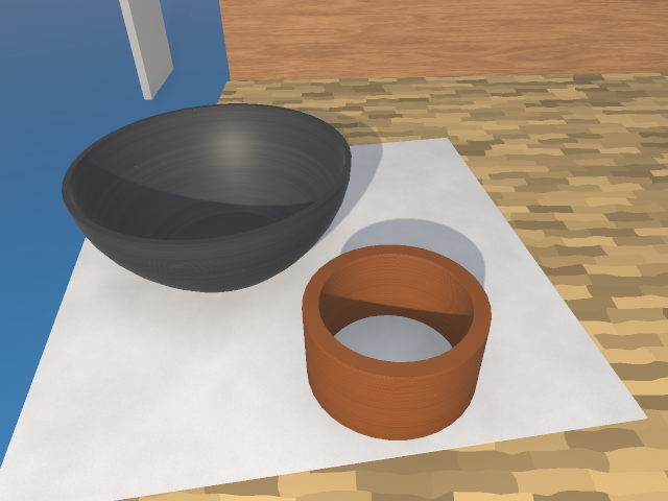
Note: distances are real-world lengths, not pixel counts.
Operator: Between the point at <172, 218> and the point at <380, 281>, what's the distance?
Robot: 170 mm
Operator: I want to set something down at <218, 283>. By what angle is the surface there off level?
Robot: 57 degrees
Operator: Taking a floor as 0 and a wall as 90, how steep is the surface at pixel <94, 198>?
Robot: 68 degrees
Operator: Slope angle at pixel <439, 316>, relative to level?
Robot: 90 degrees
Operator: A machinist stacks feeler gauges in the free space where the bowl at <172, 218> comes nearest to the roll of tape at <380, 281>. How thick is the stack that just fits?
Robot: 18 mm
